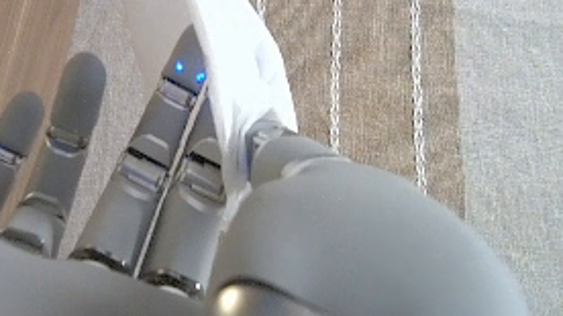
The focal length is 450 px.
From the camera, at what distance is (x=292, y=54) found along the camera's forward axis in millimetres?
657

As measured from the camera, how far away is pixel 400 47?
69.0 centimetres

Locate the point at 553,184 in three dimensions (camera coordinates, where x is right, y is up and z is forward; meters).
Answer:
(0.321, -0.030, 0.677)

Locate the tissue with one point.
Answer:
[211,13]

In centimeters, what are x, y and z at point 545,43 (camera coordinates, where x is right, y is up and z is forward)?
(34.1, 14.4, 73.5)

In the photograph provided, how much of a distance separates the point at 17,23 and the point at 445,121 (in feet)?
1.782

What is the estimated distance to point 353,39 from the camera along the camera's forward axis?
0.680 metres

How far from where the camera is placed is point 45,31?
0.495m

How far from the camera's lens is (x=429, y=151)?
0.655 m

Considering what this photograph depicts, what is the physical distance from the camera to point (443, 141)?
664 mm

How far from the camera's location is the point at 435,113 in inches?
26.48

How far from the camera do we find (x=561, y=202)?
26.46 inches
